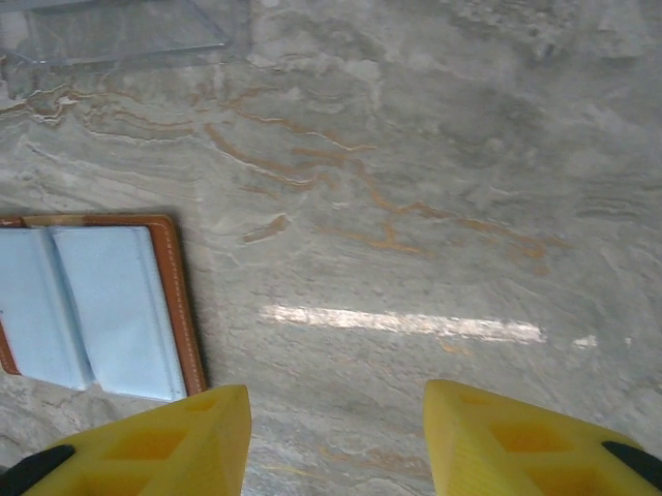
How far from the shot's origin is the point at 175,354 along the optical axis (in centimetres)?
20.0

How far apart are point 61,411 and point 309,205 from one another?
23.9cm

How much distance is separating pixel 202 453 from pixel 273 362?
0.131 meters

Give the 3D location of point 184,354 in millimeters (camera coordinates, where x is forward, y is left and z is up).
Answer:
(199, 73, -53)

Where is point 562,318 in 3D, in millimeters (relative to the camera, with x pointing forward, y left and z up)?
(142, -81, -25)

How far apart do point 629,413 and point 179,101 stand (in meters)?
0.211

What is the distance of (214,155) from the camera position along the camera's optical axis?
17.0cm

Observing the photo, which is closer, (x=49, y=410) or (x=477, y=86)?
(x=477, y=86)

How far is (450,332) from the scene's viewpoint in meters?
0.158

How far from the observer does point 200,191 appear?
178 millimetres

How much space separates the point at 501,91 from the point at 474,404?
0.098m

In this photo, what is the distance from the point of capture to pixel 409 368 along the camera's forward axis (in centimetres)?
16.9

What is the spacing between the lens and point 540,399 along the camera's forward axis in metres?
0.154

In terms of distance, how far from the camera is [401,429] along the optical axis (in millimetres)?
179

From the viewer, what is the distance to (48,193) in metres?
0.210

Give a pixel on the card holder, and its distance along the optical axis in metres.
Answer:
[98,310], 0.208 metres

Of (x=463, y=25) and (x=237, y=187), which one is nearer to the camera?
(x=463, y=25)

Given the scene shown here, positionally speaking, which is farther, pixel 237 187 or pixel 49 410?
pixel 49 410
